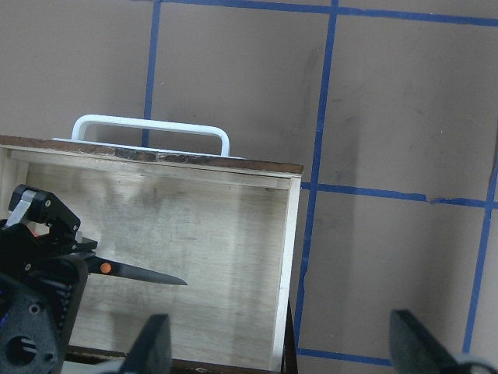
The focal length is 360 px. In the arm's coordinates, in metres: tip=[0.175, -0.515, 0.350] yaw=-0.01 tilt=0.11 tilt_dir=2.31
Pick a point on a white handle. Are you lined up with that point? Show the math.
White handle: pixel (89, 120)
Going straight down, the gripper lands at: (279, 236)
Offset right in the image ≈ -0.200 m
Offset up in the image ≈ 0.131 m
Image right, in the arm's axes = (cos(yaw), sin(yaw)) = (cos(-0.01), sin(-0.01)) = (1.000, -0.010)
Image up, in the arm's axes = (-sin(yaw), cos(yaw)) = (0.010, 1.000)
Move = offset right * image right + offset up * image up = -0.200 * (1.000, -0.010) + 0.131 * (0.010, 1.000) = (-0.199, 0.133) m
New position = tip + move = (0.175, -0.515) + (-0.199, 0.133) = (-0.024, -0.382) m
Distance to move = sqrt((-0.199)^2 + 0.133^2) = 0.239 m
Lined up (within 0.02 m)? 0.239 >= 0.02, so no
